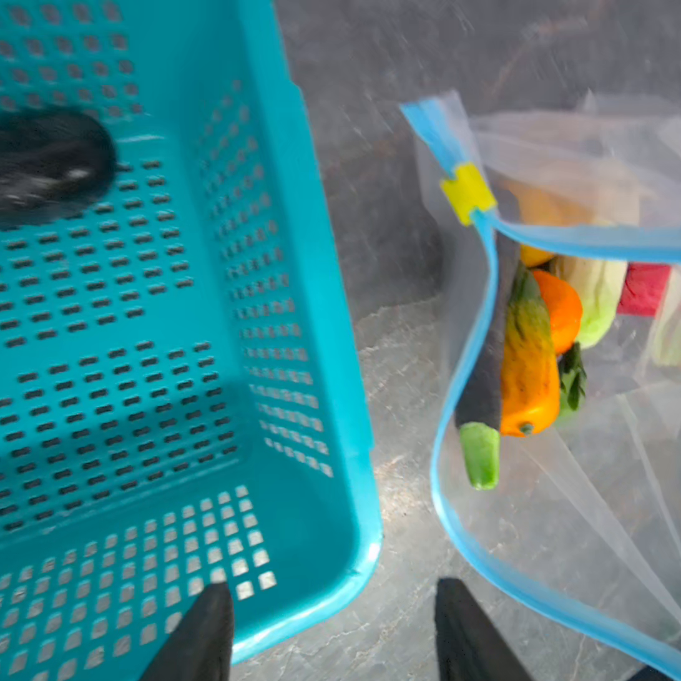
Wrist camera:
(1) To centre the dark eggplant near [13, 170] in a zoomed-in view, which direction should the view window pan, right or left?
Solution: Left.
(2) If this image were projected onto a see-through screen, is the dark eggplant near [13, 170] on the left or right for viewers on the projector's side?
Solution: Left.
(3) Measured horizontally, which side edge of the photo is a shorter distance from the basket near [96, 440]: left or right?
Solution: Left.
